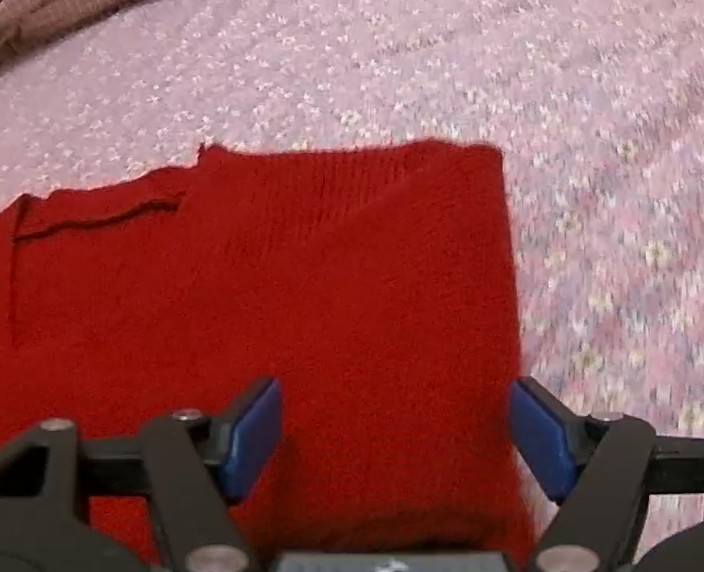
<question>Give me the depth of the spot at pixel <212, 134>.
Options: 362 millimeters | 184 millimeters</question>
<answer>362 millimeters</answer>
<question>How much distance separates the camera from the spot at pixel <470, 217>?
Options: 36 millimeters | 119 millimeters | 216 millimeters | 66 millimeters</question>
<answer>216 millimeters</answer>
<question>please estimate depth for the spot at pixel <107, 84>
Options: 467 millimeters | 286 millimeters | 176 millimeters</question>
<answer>467 millimeters</answer>
